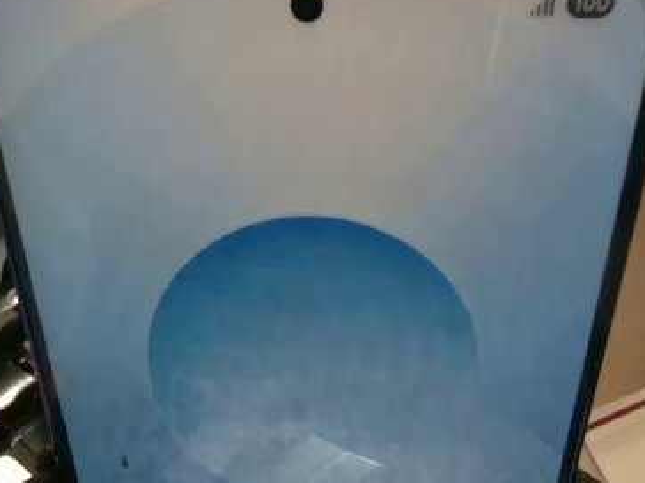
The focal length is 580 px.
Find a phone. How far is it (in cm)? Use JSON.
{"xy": [319, 158], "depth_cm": 6.5}
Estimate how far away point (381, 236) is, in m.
0.068
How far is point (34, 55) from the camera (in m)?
0.062
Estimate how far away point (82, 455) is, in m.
0.083
